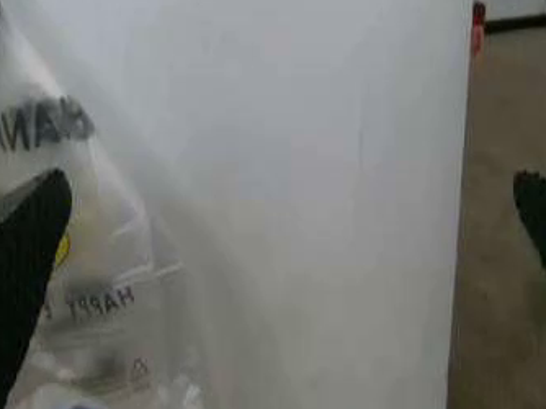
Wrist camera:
[INFO] depth difference (pixel (x=366, y=80) farther than pixel (x=100, y=166)): 8 centimetres
[INFO] depth reading for pixel (x=368, y=18): 56 centimetres
[INFO] pixel (x=242, y=72) camera distance: 55 centimetres
[INFO] pixel (x=340, y=141) z distance from camera: 59 centimetres
[INFO] pixel (x=327, y=10) depth: 55 centimetres
[INFO] pixel (x=177, y=246) distance to camera: 59 centimetres
